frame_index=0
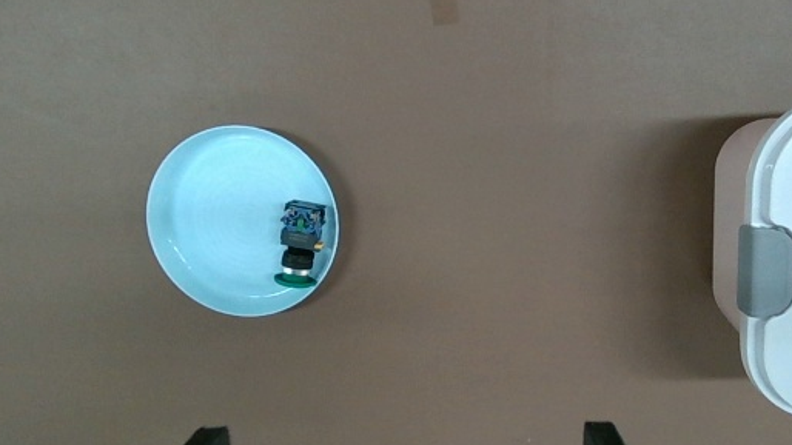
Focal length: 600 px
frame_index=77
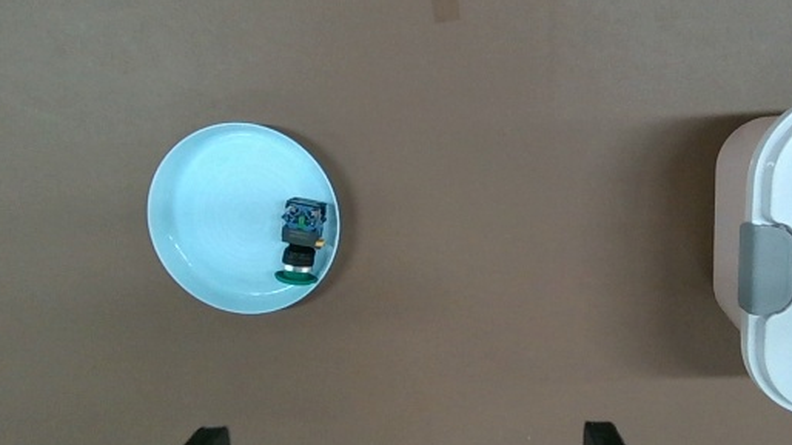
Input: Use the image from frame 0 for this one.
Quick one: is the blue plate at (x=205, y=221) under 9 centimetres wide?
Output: No.
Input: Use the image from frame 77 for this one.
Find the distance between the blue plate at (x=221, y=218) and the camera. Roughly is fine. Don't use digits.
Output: Fifty-eight centimetres.
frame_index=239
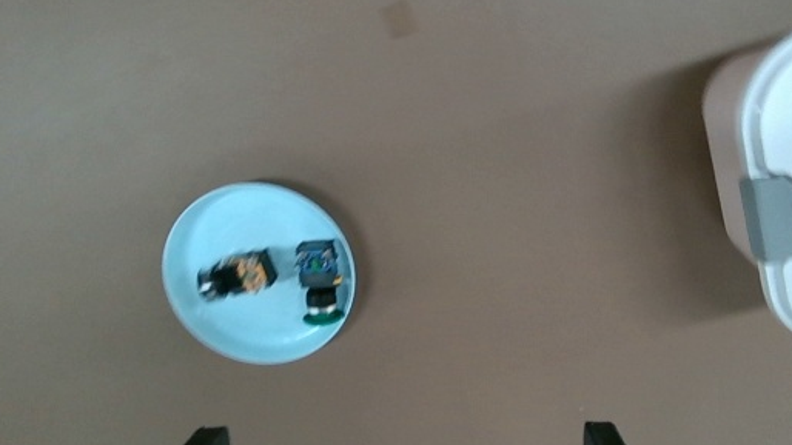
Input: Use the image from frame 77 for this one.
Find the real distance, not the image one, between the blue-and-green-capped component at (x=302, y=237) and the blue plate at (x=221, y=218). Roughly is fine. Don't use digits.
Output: Nine centimetres.
